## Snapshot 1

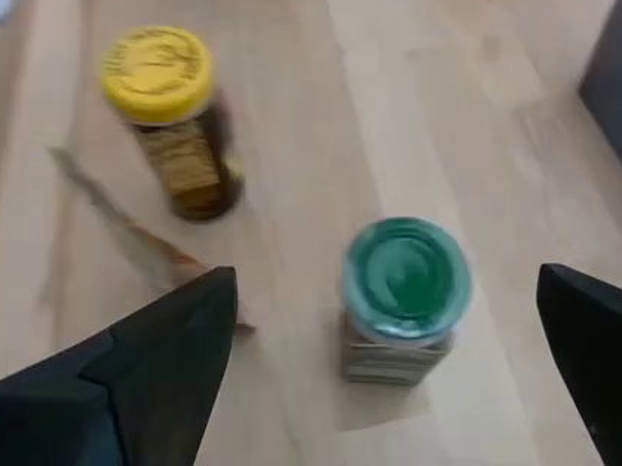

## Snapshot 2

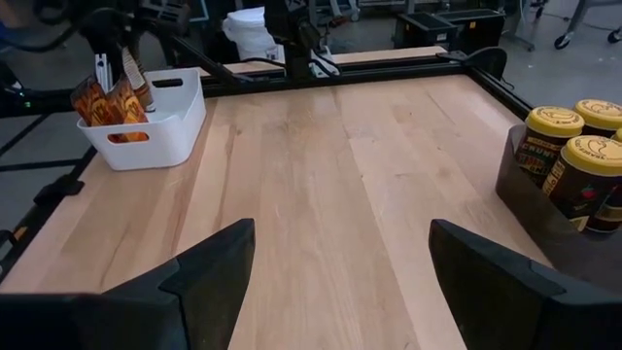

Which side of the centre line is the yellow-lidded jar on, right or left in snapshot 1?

left

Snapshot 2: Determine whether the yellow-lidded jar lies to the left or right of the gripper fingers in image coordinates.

right

